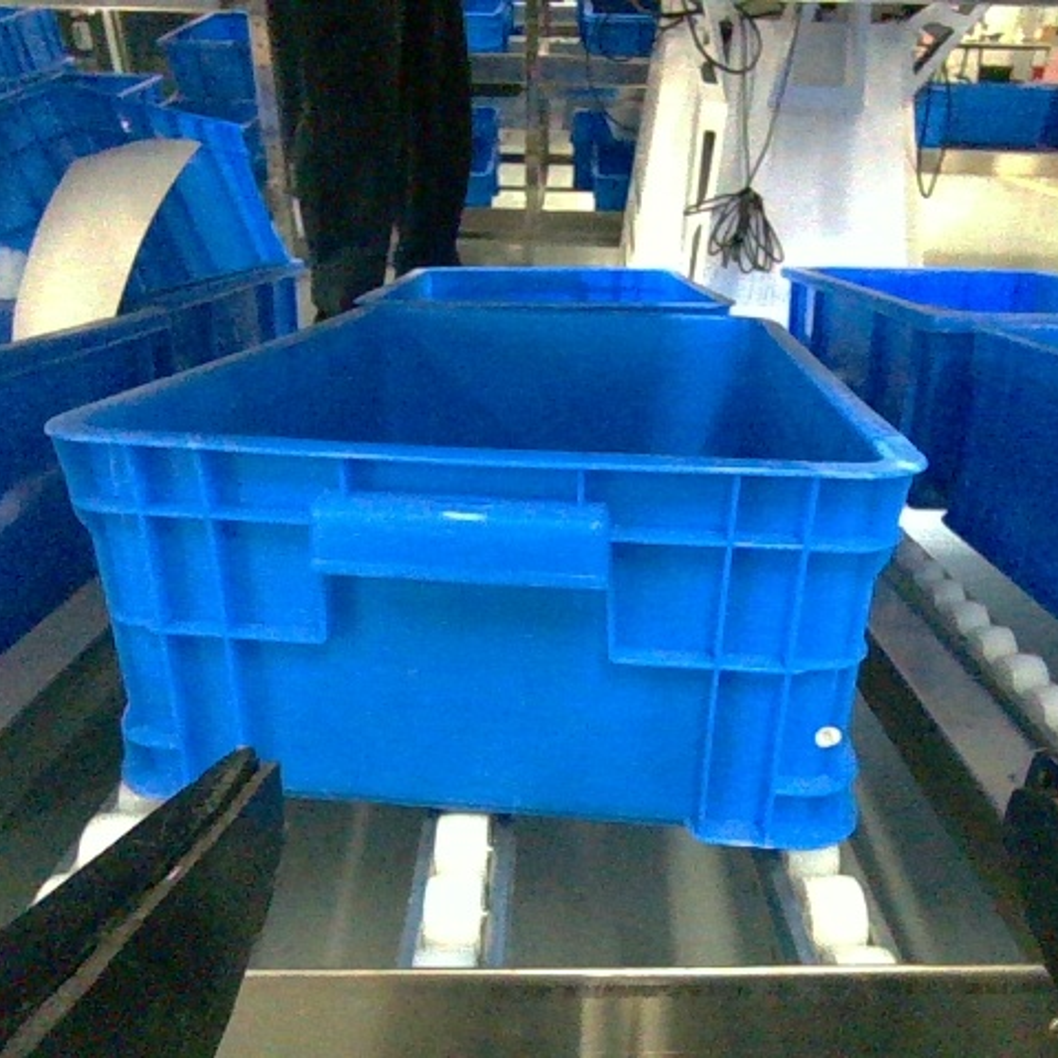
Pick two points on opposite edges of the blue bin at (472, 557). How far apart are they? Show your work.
True size ≈ 28.8 cm
Edges: (87, 524), (869, 592)
Apparent size = √((869 - 87)² + (592 - 524)²) = 785 px
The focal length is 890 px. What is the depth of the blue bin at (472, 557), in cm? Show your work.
Distance from the camera = focal length × true size / apparent size = 890 × 28.8 / 785 = 32.7 cm
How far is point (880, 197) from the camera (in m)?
1.418
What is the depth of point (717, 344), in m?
0.680
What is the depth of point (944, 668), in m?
0.465
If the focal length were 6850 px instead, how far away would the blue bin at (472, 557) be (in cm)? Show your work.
Distance from the camera = focal length × true size / apparent size = 6850 × 28.8 / 785 = 251.3 cm
